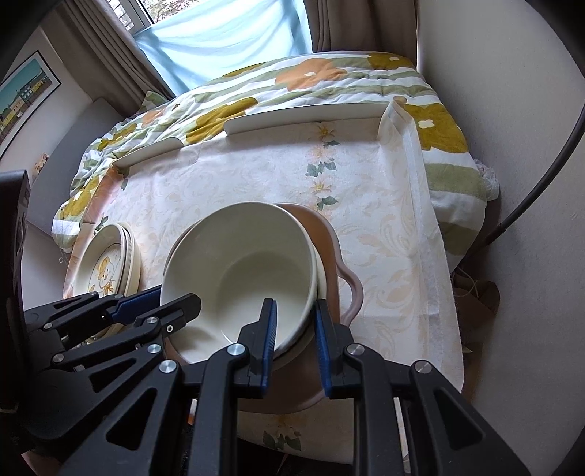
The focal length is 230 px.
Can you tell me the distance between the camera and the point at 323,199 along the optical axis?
23.5 centimetres

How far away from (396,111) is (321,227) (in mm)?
175

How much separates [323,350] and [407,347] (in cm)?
11.8

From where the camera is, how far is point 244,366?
0.238 ft

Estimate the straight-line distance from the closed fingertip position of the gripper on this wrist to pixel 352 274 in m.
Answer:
0.041

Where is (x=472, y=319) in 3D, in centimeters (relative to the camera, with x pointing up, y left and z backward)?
(-21.4, -56.0, -51.1)

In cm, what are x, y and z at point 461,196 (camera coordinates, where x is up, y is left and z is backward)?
(11.5, -36.3, -37.4)

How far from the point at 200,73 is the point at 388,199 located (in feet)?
5.414

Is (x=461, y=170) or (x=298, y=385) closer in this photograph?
(x=298, y=385)

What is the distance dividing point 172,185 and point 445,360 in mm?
416

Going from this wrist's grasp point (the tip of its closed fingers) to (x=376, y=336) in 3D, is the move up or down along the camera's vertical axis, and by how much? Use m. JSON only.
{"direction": "down", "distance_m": 0.034}

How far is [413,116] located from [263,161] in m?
0.517

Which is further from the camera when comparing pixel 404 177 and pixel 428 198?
pixel 404 177

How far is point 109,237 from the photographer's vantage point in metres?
0.273

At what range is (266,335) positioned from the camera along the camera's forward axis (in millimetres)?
88

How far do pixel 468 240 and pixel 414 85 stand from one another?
587 mm

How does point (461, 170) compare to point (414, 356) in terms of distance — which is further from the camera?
point (461, 170)

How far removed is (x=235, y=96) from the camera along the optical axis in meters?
0.780

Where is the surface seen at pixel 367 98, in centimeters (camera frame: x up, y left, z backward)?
(49.0, -24.0, -57.6)

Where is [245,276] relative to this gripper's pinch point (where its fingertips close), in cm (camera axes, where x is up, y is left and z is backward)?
(1.7, 3.7, -3.6)

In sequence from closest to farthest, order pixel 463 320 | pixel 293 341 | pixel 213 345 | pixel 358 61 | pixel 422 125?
pixel 293 341 < pixel 213 345 < pixel 422 125 < pixel 463 320 < pixel 358 61

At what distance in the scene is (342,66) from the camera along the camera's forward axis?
70.0cm

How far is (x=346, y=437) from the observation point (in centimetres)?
13.4

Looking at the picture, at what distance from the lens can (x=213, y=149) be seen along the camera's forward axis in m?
0.326

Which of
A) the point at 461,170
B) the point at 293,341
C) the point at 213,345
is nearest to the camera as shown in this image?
the point at 293,341

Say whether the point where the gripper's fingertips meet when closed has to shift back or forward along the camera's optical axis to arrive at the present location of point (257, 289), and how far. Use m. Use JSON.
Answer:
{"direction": "forward", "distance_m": 0.030}

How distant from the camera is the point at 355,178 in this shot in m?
0.236
